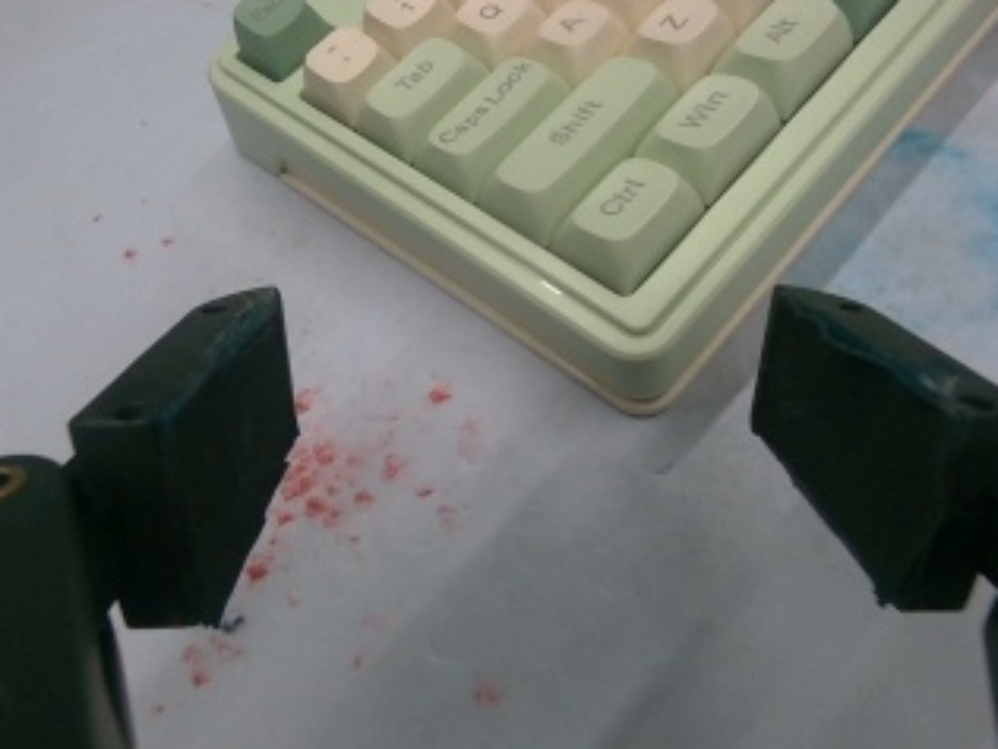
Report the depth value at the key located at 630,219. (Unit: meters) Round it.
0.12
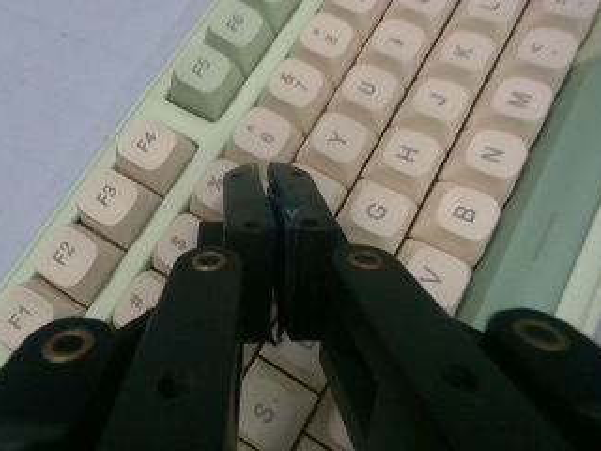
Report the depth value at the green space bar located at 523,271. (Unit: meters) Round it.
0.10
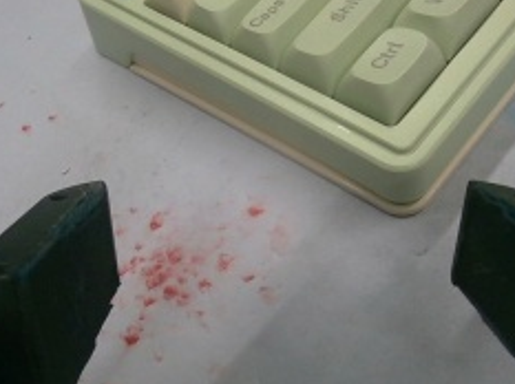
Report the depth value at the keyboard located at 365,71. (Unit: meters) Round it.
0.11
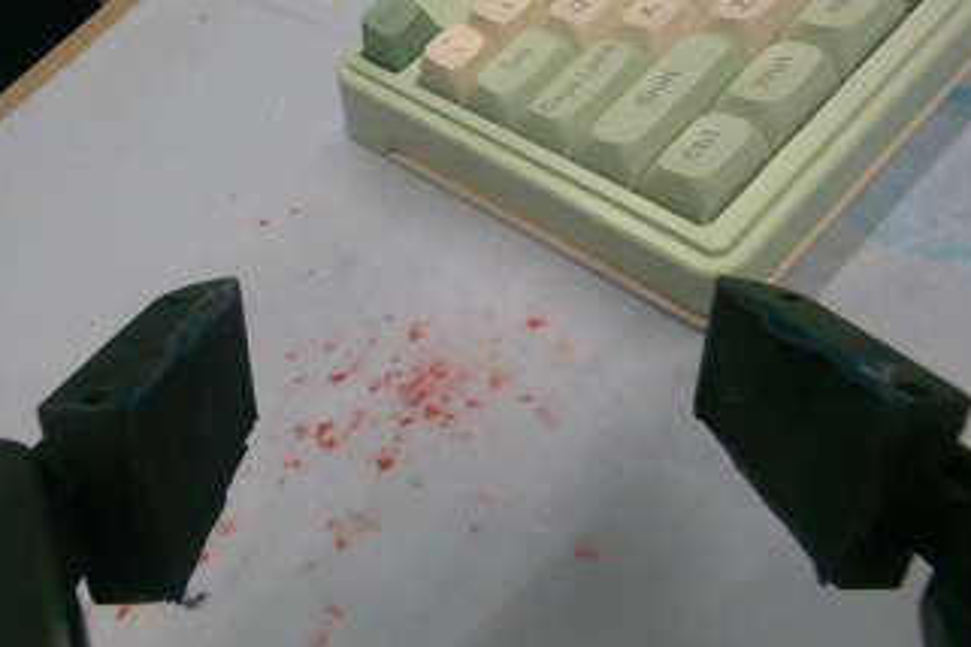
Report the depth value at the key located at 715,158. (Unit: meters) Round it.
0.13
